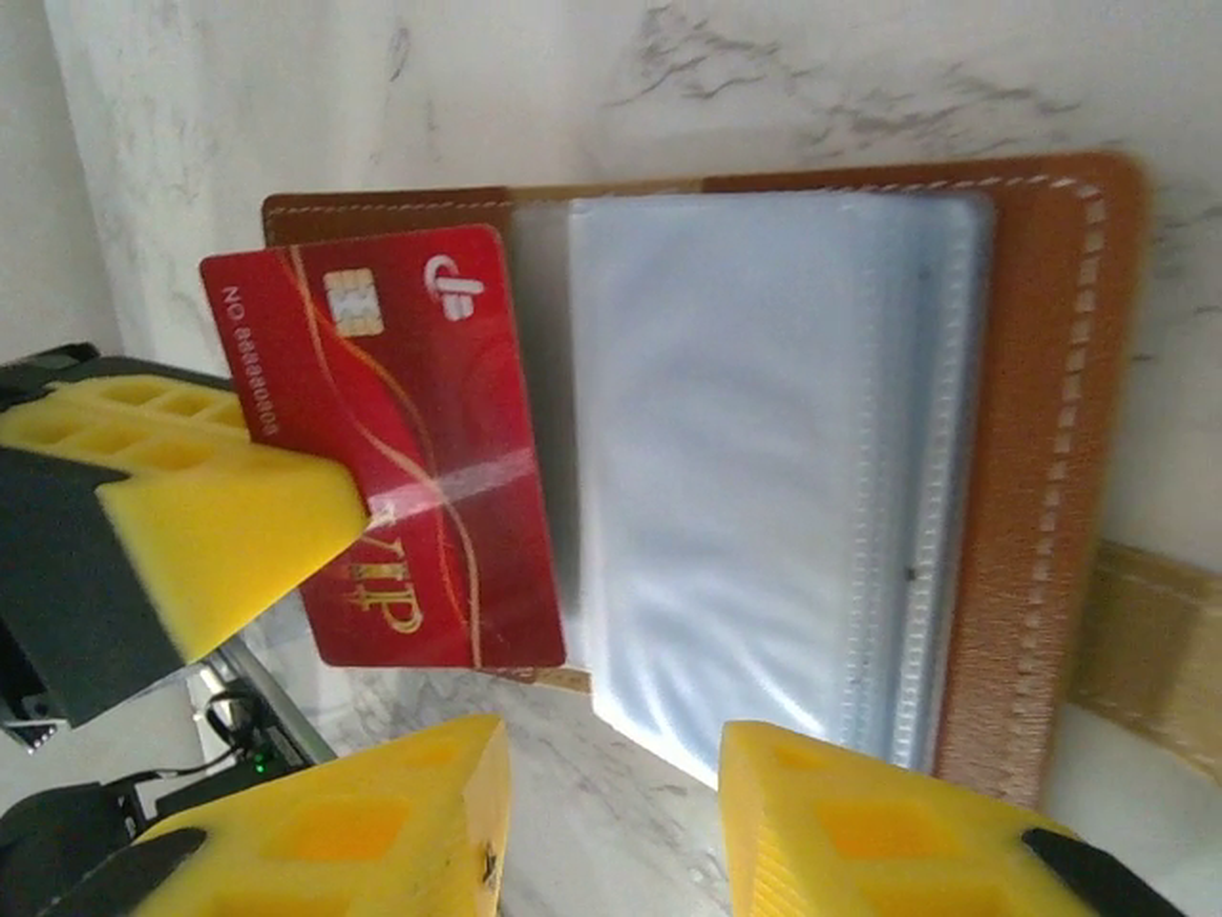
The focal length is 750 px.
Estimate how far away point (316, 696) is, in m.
0.357
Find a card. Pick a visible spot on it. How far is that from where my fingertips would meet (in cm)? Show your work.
Where the fingertips would meet: at (615, 755), depth ≈ 9.3 cm
Card: at (421, 438), depth ≈ 13.5 cm
Forward = object depth − fingertip depth = 13.5 − 9.3 = 4.2 cm
Right of the fingertips ≈ -3.5 cm
Down from the fingertips ≈ -4.1 cm
Distance = √(forward² + right² + down²) = √(4.2² + (-3.5)² + (-4.1)²) = 6.8 cm
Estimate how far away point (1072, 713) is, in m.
0.092
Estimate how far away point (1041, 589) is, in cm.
8.7
